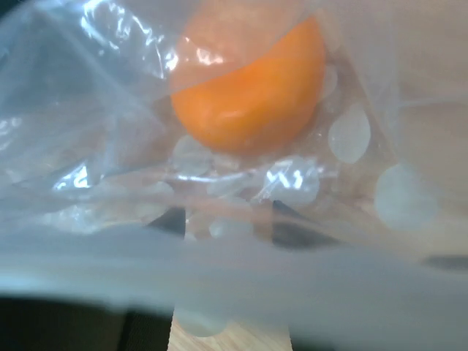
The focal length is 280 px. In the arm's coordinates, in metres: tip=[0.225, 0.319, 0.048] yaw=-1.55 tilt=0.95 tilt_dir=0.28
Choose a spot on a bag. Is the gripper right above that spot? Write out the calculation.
Bag: pixel (295, 129)
Spot straight below the gripper: (248, 208)
Gap right in the picture ≈ 0.031 m
Gap up in the picture ≈ 0.048 m
Picture right, in the arm's axes = (cos(yaw), sin(yaw)) = (cos(-1.55), sin(-1.55)) = (0.021, -1.000)
Picture up, in the arm's axes = (-sin(yaw), cos(yaw)) = (1.000, 0.021)
Move = gap right × picture right + gap up × picture up = 0.031 × (0.021, -1.000) + 0.048 × (1.000, 0.021) = (0.049, -0.030) m
Goal = tip + move = (0.225, 0.319) + (0.049, -0.030) = (0.274, 0.289) m
Length of the move = √(0.049² + (-0.030)²) = 0.057 m
Lined up (within 0.02 m)? 0.057 ≥ 0.02, so no
